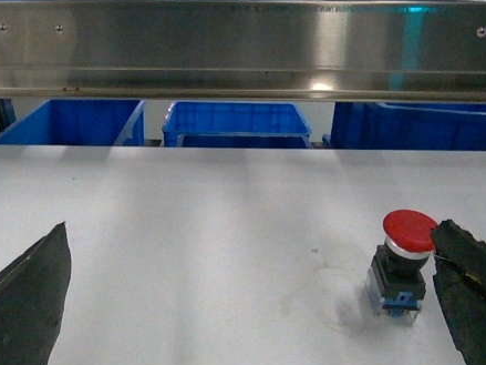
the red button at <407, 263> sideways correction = 0.12m to the right.
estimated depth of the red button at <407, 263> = 0.29m.
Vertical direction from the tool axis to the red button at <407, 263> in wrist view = Down.
